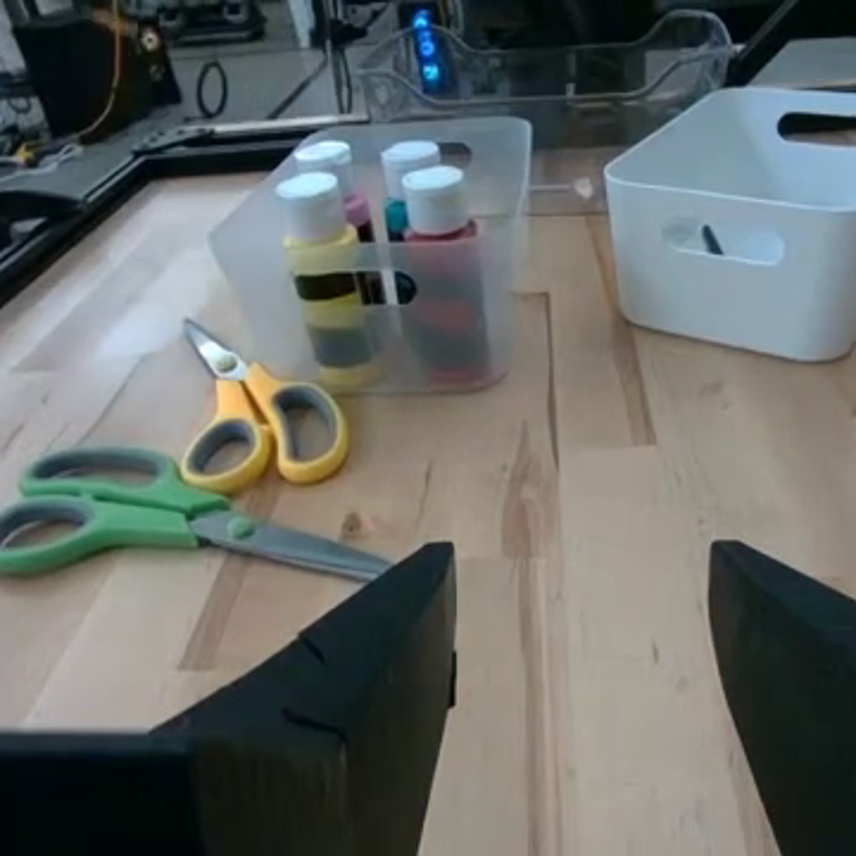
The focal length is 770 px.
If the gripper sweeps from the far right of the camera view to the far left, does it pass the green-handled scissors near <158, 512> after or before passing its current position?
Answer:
after
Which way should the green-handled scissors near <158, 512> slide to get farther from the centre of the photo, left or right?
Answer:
left
